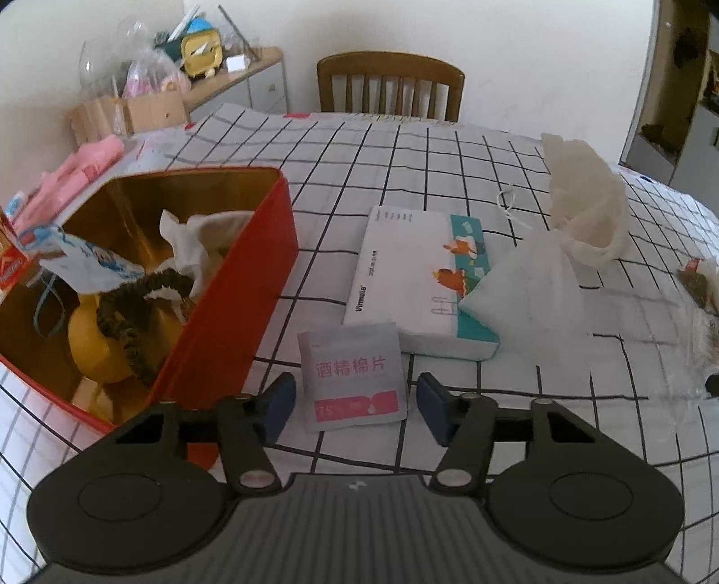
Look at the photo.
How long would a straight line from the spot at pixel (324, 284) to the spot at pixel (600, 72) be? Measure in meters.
1.250 meters

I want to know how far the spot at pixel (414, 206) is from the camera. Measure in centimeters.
28.0 centimeters

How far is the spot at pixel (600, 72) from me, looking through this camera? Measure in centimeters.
70.9 centimeters

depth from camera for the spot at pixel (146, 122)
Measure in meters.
0.484 meters

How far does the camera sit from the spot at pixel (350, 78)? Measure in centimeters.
88.9 centimeters

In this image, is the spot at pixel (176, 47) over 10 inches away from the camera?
Yep

